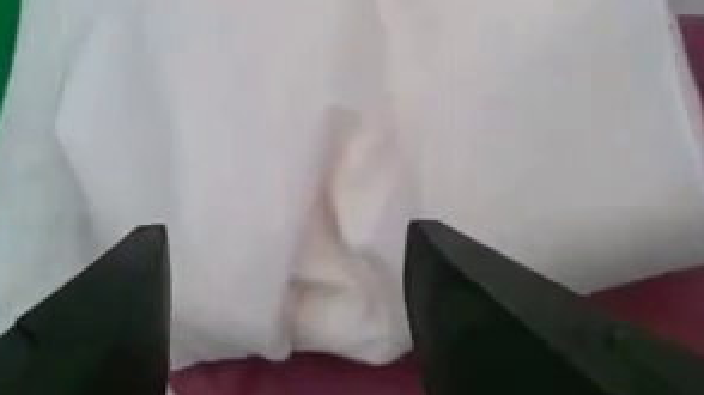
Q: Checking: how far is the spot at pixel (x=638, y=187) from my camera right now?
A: approximately 0.155 m
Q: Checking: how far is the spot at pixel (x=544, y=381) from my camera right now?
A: approximately 0.078 m
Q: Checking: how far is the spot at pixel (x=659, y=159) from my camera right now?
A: approximately 0.157 m
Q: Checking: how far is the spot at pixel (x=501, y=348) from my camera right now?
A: approximately 0.084 m
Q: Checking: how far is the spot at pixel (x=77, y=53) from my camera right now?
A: approximately 0.183 m
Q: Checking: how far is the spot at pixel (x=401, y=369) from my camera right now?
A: approximately 0.167 m
